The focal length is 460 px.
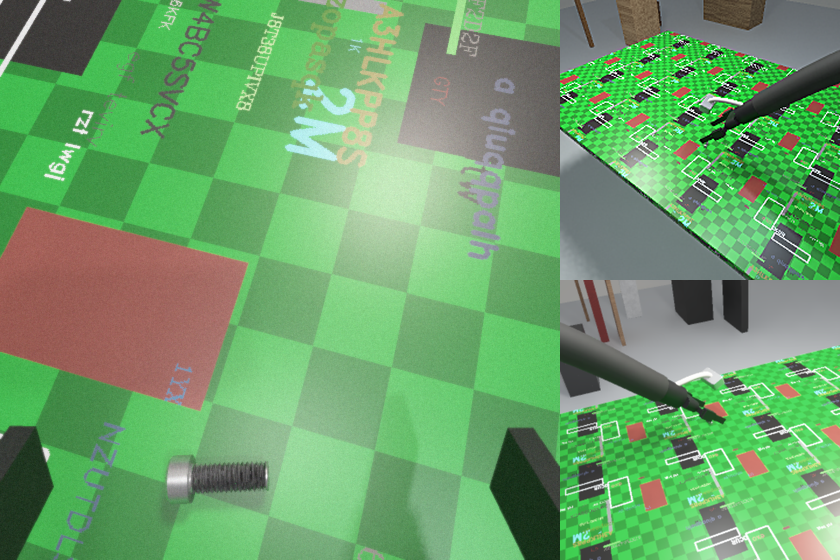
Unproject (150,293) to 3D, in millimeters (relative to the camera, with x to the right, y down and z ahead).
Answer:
(-43, 4, 152)

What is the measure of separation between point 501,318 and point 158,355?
0.109 meters

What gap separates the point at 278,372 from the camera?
0.466ft

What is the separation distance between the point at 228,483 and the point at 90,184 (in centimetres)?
11.3

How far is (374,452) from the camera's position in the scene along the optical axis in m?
0.133

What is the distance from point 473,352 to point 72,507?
0.127 m

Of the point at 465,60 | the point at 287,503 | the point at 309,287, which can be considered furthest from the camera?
the point at 465,60

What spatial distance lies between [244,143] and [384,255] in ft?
0.217

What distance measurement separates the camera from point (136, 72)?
0.183m

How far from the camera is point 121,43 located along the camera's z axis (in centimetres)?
18.9

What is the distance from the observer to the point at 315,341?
5.71 inches

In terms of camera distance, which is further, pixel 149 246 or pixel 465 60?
pixel 465 60

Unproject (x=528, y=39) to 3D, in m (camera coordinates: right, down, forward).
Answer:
(0.098, -0.095, 0.182)

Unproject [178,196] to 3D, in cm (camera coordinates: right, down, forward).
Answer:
(-3.6, -3.0, 16.4)

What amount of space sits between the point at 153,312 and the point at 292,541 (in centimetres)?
7.9

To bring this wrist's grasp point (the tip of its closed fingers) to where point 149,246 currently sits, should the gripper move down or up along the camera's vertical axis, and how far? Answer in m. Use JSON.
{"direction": "up", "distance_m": 0.047}

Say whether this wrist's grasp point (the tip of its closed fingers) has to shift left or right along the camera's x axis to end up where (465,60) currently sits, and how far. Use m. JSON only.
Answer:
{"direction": "right", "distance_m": 0.074}

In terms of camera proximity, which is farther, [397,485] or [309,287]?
[309,287]

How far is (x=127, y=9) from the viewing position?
19.5 cm

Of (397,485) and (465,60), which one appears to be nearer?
(397,485)

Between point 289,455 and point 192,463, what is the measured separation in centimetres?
2.8

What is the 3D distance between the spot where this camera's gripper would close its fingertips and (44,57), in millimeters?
183

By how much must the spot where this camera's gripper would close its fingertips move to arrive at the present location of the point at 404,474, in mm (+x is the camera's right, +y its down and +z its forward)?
(37, 20, 37)

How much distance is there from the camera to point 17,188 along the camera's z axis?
0.167m

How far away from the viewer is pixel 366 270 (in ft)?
0.500

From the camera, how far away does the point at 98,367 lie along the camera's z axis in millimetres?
144

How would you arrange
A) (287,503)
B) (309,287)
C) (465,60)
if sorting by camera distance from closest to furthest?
(287,503), (309,287), (465,60)
